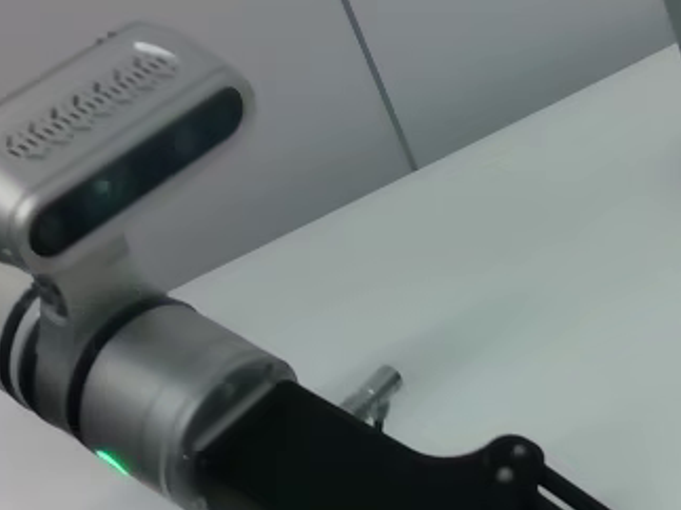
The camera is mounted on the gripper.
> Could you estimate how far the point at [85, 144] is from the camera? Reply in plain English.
I'd say 362mm.
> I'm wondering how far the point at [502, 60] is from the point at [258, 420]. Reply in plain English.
Close to 529mm.
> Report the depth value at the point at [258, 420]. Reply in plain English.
Depth: 397mm.
